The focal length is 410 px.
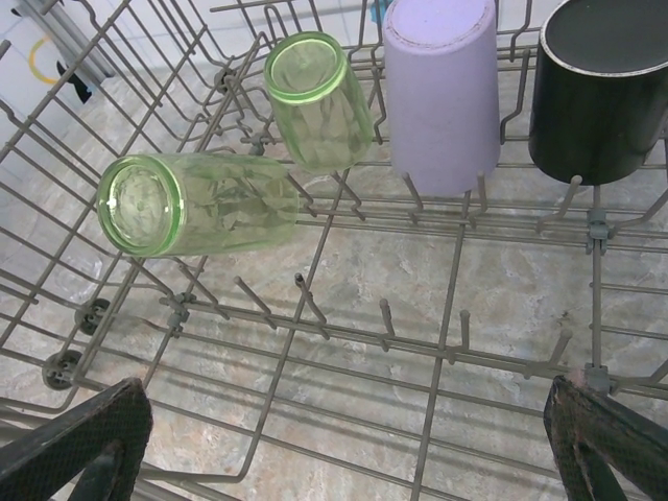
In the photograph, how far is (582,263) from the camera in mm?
301

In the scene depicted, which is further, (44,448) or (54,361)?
(54,361)

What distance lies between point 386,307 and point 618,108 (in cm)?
19.0

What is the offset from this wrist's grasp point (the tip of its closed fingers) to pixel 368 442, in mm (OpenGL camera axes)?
(19, -97, -186)

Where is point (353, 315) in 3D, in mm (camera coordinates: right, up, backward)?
(12, -53, -334)

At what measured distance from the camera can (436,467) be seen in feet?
0.858

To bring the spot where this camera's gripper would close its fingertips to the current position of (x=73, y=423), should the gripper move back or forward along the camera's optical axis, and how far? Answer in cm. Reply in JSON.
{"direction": "back", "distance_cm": 2.4}

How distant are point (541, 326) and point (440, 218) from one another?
11.3 cm

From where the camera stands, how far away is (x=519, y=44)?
1.469ft

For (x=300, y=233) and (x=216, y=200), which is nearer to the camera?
(x=216, y=200)

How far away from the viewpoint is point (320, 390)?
1.015ft

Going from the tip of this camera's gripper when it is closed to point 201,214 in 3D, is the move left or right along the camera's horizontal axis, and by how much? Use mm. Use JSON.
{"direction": "left", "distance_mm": 85}

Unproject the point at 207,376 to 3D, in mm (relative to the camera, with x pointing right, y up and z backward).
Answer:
(-111, -106, -344)

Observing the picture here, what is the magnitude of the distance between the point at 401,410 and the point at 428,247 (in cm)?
13.3

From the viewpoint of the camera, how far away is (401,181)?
0.391 meters

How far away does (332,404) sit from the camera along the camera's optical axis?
302mm

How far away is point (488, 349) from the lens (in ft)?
0.951

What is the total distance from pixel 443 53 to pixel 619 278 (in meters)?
0.204

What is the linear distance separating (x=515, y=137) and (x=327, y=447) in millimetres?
281

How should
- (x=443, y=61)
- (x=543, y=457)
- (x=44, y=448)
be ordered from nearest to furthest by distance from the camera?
(x=44, y=448)
(x=443, y=61)
(x=543, y=457)

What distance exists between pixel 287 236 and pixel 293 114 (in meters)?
0.108

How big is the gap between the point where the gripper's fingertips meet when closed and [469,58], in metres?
0.199

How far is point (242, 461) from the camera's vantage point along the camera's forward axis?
298 mm

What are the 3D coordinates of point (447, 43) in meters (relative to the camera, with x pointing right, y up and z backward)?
(0.057, 0.109, -0.212)

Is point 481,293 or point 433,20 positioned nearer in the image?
point 433,20

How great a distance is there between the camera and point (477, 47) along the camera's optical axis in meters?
0.217

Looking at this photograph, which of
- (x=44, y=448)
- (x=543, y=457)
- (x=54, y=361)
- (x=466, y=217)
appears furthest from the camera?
(x=54, y=361)
